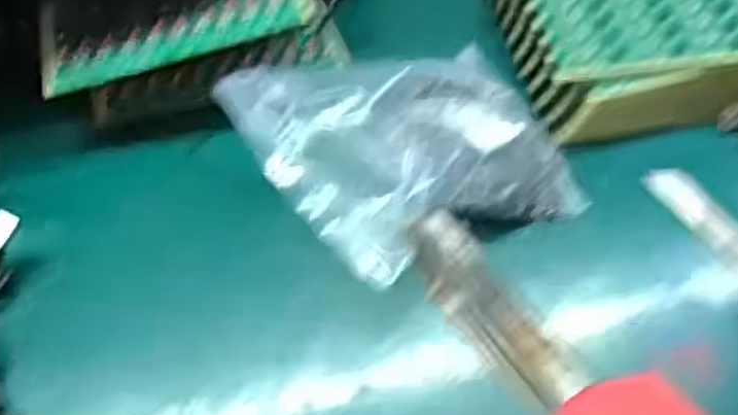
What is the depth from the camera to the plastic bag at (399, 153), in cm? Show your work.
Edge pixels: (213, 90), (586, 206)
Real size across the view ~ 20.5 cm
Size in pixels = sqrt((586 - 213)**2 + (206 - 90)**2) = 391 px
Focal length ~ 770 px
Depth = focal length * real size / size in pixels = 770 * 20.5 / 391 = 40.4 cm
